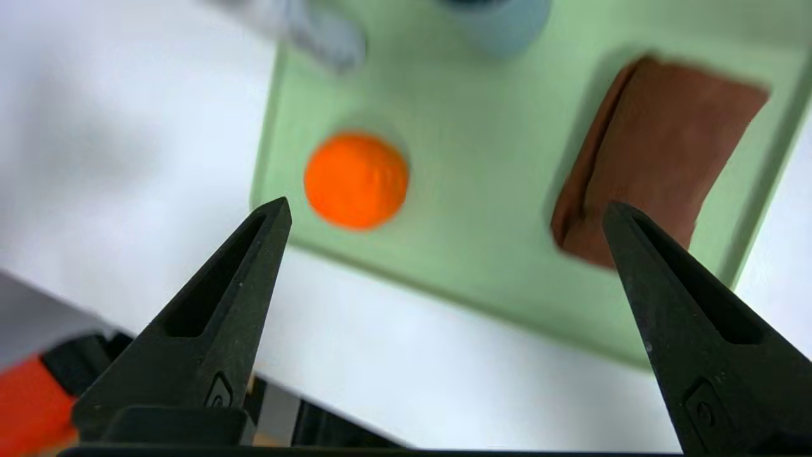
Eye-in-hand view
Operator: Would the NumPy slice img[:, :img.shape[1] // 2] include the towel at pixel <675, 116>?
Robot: No
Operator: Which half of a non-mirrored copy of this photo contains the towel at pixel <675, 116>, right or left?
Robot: Right
